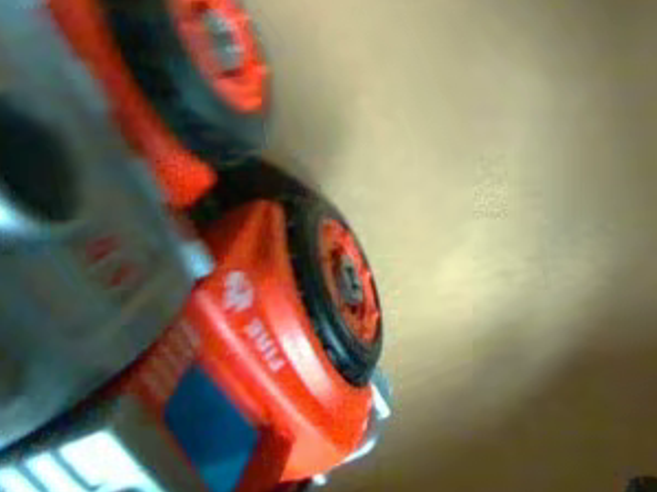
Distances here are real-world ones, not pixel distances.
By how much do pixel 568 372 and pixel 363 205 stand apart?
58 mm

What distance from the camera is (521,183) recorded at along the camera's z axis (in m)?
0.129

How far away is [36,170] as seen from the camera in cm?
7.7

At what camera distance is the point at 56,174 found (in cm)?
7.9

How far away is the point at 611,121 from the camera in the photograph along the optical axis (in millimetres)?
122

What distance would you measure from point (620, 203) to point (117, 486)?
0.321ft

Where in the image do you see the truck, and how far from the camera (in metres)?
[99,308], 0.081 metres

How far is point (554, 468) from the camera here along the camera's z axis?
162mm

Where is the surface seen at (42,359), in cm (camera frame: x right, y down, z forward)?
(-2.7, 1.1, 7.6)

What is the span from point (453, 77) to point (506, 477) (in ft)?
0.320

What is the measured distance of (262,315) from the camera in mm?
97

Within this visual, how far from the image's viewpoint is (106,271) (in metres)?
0.082

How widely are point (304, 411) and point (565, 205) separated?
6.5 cm

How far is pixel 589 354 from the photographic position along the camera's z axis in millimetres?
146

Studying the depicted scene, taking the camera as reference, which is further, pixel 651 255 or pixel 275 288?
pixel 651 255

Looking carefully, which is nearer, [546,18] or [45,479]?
[45,479]

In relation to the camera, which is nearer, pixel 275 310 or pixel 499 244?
pixel 275 310

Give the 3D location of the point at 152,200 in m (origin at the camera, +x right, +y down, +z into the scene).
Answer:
(-0.020, -0.005, 0.091)
